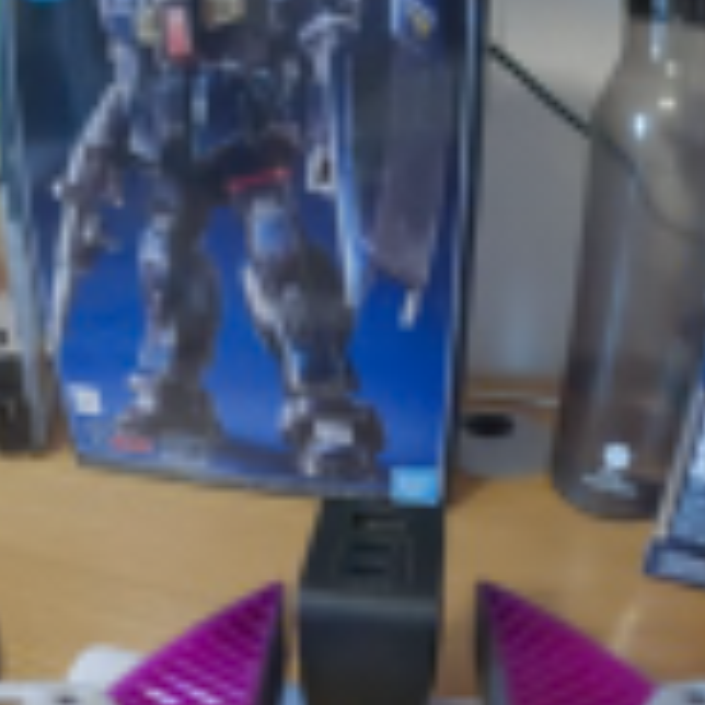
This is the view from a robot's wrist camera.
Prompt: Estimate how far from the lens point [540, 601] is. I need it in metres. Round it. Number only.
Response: 0.25

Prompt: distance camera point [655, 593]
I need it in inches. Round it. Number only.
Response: 10

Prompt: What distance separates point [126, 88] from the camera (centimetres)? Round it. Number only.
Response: 23

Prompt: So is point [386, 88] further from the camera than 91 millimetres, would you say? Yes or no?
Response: yes

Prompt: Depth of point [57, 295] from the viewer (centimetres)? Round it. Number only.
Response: 28

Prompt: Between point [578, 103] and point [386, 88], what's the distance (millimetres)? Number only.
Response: 207

